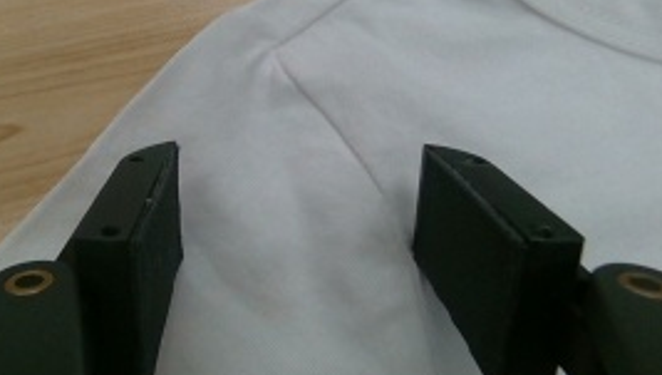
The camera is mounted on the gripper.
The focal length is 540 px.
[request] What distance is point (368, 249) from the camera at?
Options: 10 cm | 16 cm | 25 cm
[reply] 10 cm
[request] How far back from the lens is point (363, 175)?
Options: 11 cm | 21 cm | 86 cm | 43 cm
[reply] 11 cm
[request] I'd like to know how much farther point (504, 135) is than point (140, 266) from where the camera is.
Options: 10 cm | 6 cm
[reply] 6 cm
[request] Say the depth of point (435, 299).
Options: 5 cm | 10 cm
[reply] 10 cm
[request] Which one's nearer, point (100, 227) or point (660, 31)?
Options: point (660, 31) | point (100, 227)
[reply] point (100, 227)
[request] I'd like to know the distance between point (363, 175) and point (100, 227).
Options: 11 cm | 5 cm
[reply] 5 cm
